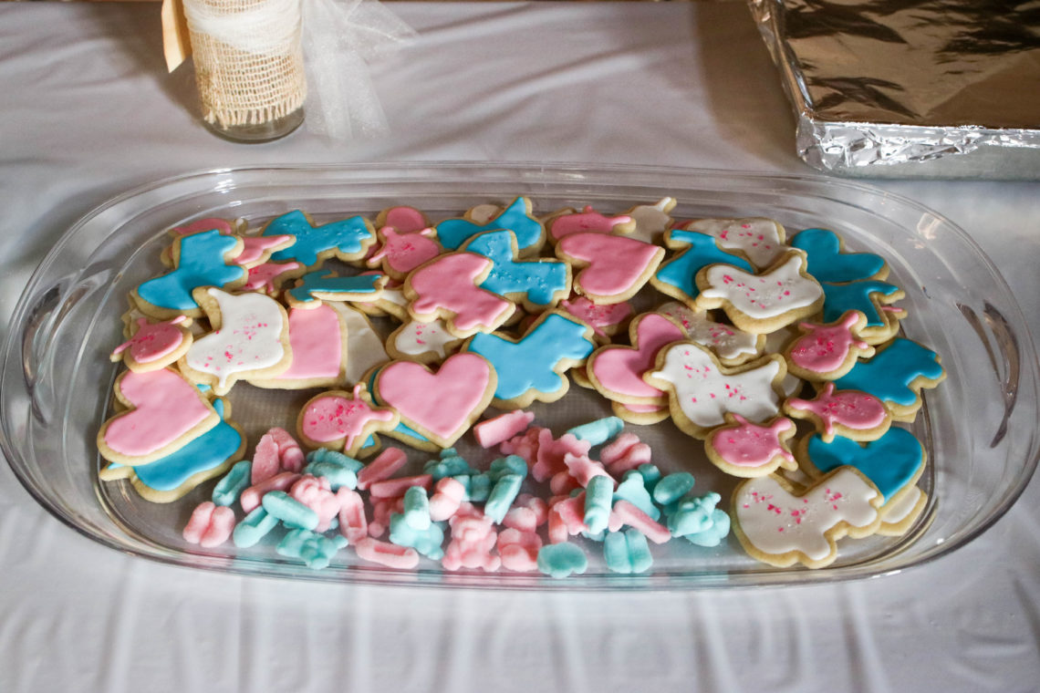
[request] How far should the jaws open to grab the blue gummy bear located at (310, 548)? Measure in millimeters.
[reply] 18
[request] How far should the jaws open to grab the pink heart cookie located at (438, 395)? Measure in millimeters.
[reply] 64
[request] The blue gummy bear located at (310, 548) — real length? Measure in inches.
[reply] 1.4
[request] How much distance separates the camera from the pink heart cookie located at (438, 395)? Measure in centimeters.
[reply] 78.0
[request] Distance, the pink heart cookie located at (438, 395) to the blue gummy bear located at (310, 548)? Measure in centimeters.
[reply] 11.3
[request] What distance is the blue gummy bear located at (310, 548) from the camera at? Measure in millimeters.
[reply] 720
